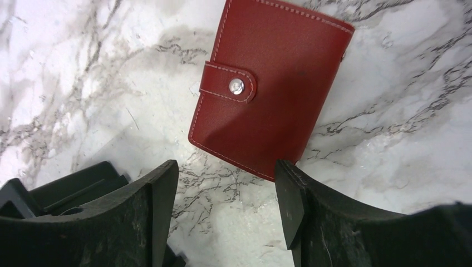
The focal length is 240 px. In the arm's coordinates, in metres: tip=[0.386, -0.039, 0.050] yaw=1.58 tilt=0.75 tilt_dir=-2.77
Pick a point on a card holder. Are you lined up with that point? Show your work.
Card holder: at (271, 68)
Spot straight below the gripper: (234, 158)
Offset right in the image ≈ 0.026 m
Offset up in the image ≈ 0.058 m
Image right, in the arm's axes = (cos(yaw), sin(yaw)) = (cos(1.58), sin(1.58)) = (-0.009, 1.000)
Image up, in the arm's axes = (-sin(yaw), cos(yaw)) = (-1.000, -0.009)
Move = offset right × image right + offset up × image up = 0.026 × (-0.009, 1.000) + 0.058 × (-1.000, -0.009) = (-0.058, 0.025) m
New position = tip + move = (0.386, -0.039) + (-0.058, 0.025) = (0.328, -0.014) m
Distance to move = √((-0.058)² + 0.025²) = 0.063 m
Lined up (within 0.02 m)? 0.063 ≥ 0.02, so no
